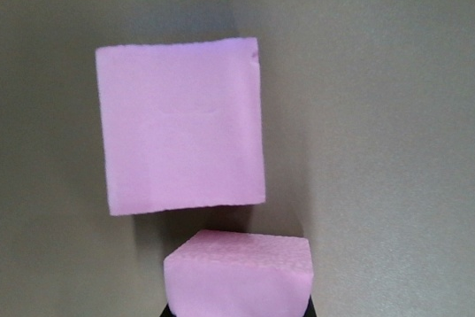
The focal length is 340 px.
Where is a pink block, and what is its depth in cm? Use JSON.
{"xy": [182, 119], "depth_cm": 12.8}
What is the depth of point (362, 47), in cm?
18.2
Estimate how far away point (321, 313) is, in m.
0.193
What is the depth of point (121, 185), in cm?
12.9
